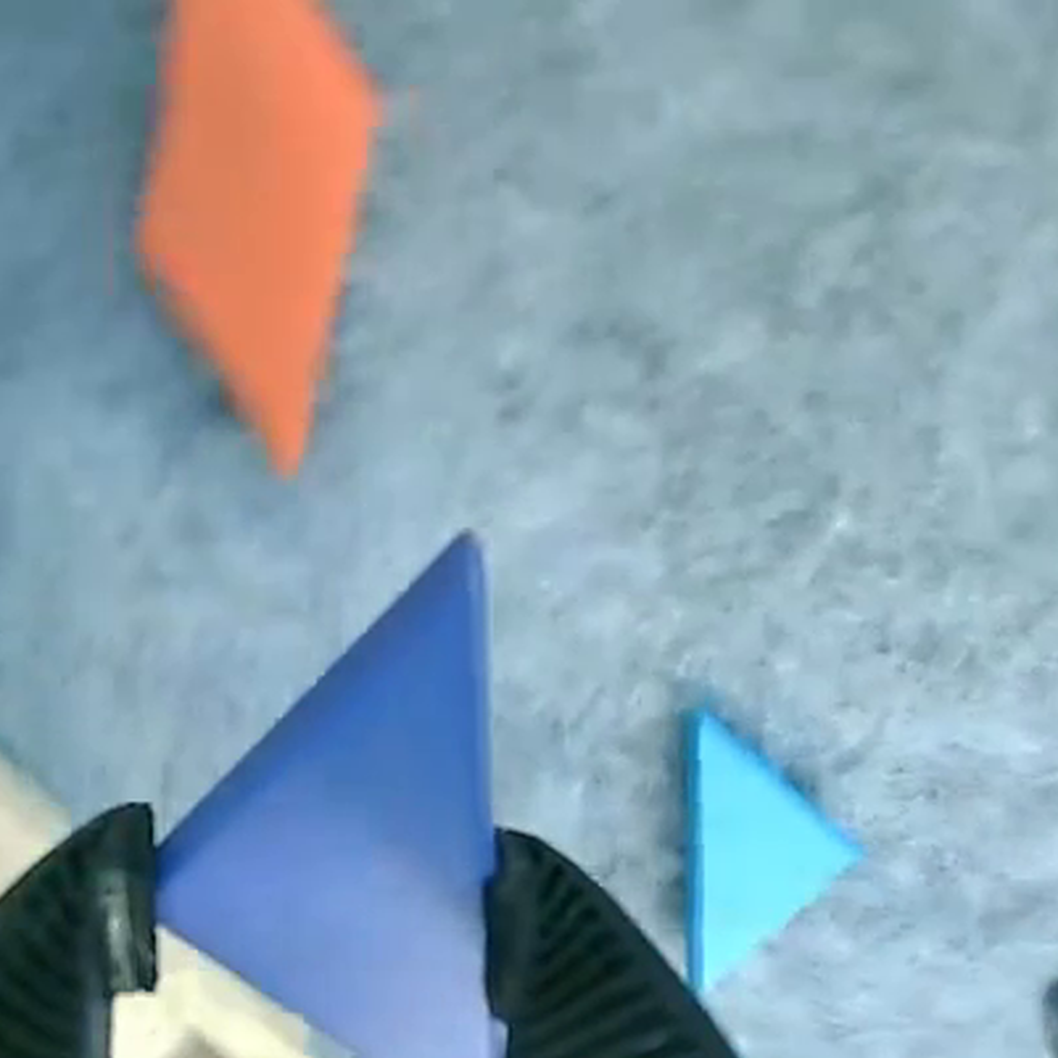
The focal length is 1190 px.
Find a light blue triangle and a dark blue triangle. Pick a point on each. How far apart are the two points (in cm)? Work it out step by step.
Light blue triangle: at (766, 856), depth ~ 18.4 cm
Dark blue triangle: at (328, 871), depth ~ 11.4 cm
Gap in the image plane ~ 6.7 cm
Depth gap = 18.4 - 11.4 = 7.0 cm
Total distance = sqrt(gap in the image plane**2 + depth gap**2) = sqrt(6.7**2 + 7.0**2) = 9.7 cm
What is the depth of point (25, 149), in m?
0.156
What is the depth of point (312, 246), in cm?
15.1
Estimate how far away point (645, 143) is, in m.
0.156
